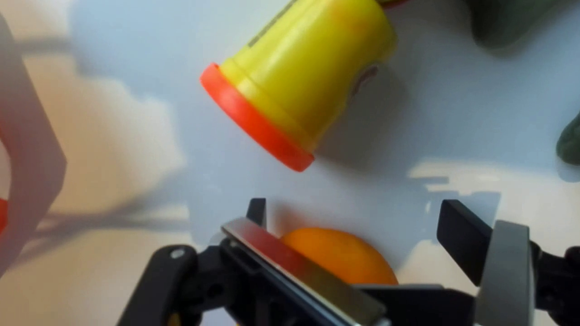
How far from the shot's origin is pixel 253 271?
9.7 centimetres

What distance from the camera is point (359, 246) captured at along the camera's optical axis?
0.545 ft

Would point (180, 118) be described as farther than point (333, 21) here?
Yes

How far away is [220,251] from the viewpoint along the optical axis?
11.1cm

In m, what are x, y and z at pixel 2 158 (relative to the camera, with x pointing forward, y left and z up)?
(0.157, 0.137, 0.003)

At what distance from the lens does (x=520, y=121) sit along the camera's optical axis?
15.2cm

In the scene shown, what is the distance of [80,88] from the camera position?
0.148 metres

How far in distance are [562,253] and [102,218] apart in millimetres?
243

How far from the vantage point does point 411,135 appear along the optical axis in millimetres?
155

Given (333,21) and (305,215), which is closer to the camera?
(333,21)

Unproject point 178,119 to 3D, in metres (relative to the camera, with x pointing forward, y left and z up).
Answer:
(0.153, 0.052, 0.021)

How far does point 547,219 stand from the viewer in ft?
0.562

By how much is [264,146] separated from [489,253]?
0.079 metres

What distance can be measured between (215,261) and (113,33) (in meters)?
0.104

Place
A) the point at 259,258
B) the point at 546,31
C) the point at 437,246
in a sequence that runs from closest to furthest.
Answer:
the point at 259,258
the point at 546,31
the point at 437,246

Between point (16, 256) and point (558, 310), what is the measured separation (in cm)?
25.1

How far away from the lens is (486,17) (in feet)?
0.426

